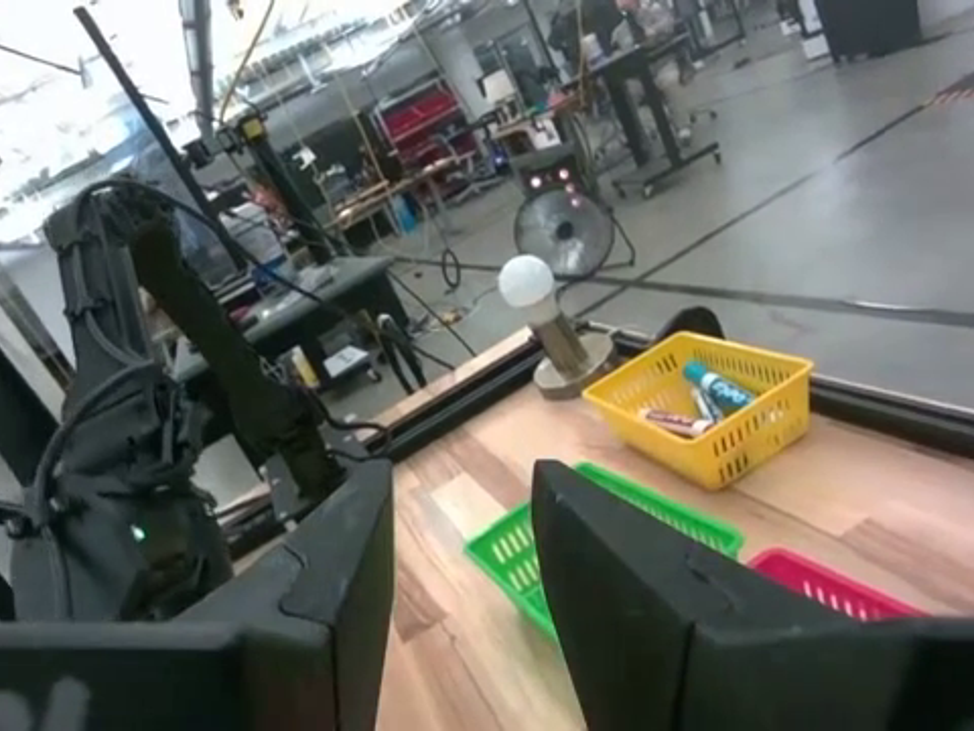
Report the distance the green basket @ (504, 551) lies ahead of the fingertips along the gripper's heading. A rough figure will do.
In the pointing direction, the distance still to close between the jaws and the green basket @ (504, 551) is 12 in.
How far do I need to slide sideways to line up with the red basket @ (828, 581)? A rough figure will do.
To be in line with the red basket @ (828, 581), the fingertips should slide 7 in right.
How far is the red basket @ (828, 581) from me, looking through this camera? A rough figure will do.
The distance from the camera to the red basket @ (828, 581) is 12 in.
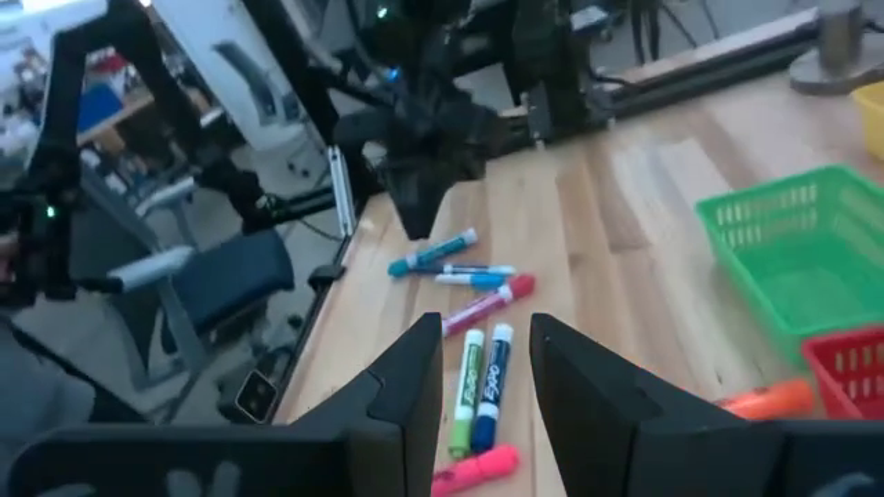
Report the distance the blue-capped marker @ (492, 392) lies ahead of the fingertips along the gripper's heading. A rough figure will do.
In the pointing direction, the distance still to close between the jaws and the blue-capped marker @ (492, 392) is 8 in.
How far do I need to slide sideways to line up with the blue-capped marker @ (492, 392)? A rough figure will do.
To be in line with the blue-capped marker @ (492, 392), the fingertips should slide 1 in right.
